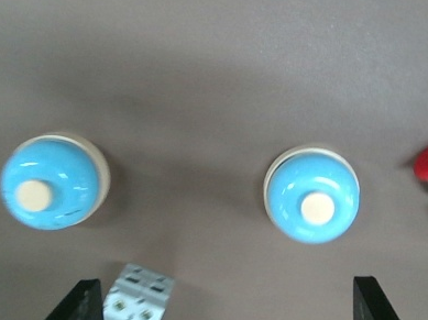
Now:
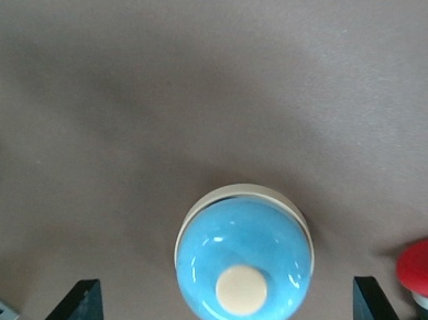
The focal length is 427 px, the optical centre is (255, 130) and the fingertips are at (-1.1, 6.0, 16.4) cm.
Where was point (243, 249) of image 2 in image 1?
[310, 184]
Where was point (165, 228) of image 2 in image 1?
[253, 192]
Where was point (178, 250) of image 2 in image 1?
[268, 201]
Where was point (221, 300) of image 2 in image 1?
[307, 219]
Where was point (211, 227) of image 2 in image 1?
[285, 178]
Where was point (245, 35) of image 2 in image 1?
[268, 49]
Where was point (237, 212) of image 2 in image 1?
[299, 164]
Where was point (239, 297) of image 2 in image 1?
[317, 213]
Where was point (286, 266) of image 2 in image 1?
[341, 188]
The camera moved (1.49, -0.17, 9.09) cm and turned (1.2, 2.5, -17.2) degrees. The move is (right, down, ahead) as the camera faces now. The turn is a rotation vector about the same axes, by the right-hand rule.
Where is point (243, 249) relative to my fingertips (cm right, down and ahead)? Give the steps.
Match in image 1: (310, 184)
Lens distortion: small
Corrected for the turn = (310, 184) rotated by (-1.2, -2.5, 17.2) degrees = (272, 204)
Parallax in y = 204 - 249 = -45 px
Pixels from centre = 204 - 130 = 74 px
Depth = (focal length * move down - pixels from centre * move ahead) / parallax = (427 * (-0.17) - 74 * 9.09) / (-45) = (-72.59 - 672.66) / (-45) = -745.25 / (-45) = 16.6 cm
Right of the camera = (x - centre x) * depth / focal length = (243 - 255) * 16.6 / 427 = -0.5 cm
Down from the camera = (y - centre y) * depth / focal length = (249 - 130) * 16.6 / 427 = 4.6 cm
From the fingertips = (right, down, depth) - fingertips = (-0.5, 4.6, 16.6) - (-1.1, 6.0, 16.4) = (0.6, -1.4, 0.2) cm
Between the fingers? maybe
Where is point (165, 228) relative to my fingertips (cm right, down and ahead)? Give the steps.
Match in image 1: (253, 192)
Lens distortion: small
Corrected for the turn = (253, 192) rotated by (-1.2, -2.5, 17.2) degrees = (215, 195)
Parallax in x = 215 - 165 = 50 px
Pixels from centre = 215 - 255 = -40 px
Depth = (focal length * move right - pixels from centre * move ahead) / parallax = (427 * 1.49 - (-40) * 9.09) / 50 = (636.23 - (-363.6)) / 50 = 999.83 / 50 = 20.0 cm
Right of the camera = (x - centre x) * depth / focal length = (165 - 255) * 20.0 / 427 = -4.2 cm
Down from the camera = (y - centre y) * depth / focal length = (228 - 130) * 20.0 / 427 = 4.6 cm
From the fingertips = (right, down, depth) - fingertips = (-4.2, 4.6, 20.0) - (-1.1, 6.0, 16.4) = (-3.1, -1.4, 3.6) cm
Between the fingers? no
